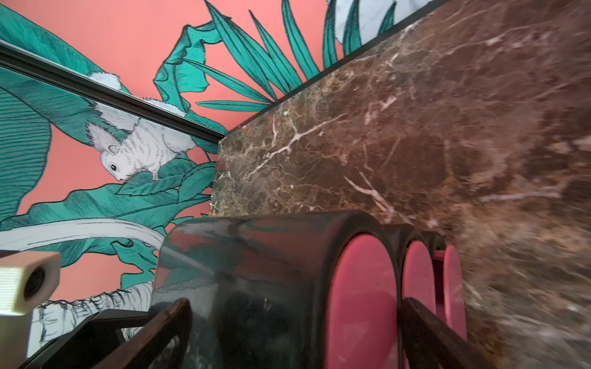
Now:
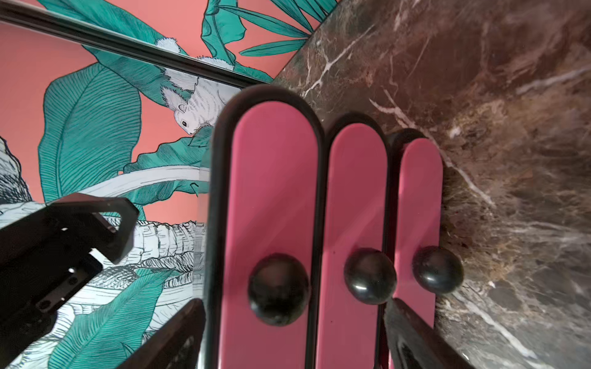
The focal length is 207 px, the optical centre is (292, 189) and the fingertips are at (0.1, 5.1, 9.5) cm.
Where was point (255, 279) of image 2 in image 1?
out of view
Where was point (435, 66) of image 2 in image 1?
[407, 163]
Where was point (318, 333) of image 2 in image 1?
out of view
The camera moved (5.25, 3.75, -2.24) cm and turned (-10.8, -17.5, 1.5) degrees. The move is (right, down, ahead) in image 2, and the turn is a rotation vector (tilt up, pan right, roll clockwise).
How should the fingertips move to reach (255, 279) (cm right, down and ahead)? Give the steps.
In image 1: out of view, so can't triangulate
Estimated depth ≈ 10.0 cm
Right of the camera ≈ -1.8 cm
Down from the camera ≈ 4.1 cm
From the fingertips = (right, down, depth) - fingertips = (-1.8, 4.1, 10.0) - (0.1, 5.1, 9.5) = (-1.9, -1.0, 0.5) cm
Is that point where the fingertips would close? maybe
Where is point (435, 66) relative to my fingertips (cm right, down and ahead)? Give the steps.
In image 1: (407, 163)
Lens distortion: small
With the camera's turn undone = (407, 163) rotated by (10.8, 17.5, -1.5) degrees = (519, 103)
Disparity in x = 519 - 435 = 84 px
Pixels from centre = 519 - 292 = 227 px
Depth = (focal length × move right - pixels from centre × move ahead) / disparity = (207 × 5.25 - 227 × (-2.24)) / 84 = (1086.75 - (-508.48)) / 84 = 1595.23 / 84 = 19.0 cm
Right of the camera ≈ 13.1 cm
Down from the camera ≈ -10.6 cm
From the fingertips = (right, down, depth) - fingertips = (13.1, -10.6, 19.0) - (0.1, 5.1, 9.5) = (13.0, -15.7, 9.5) cm
Is that point where the fingertips would close? no
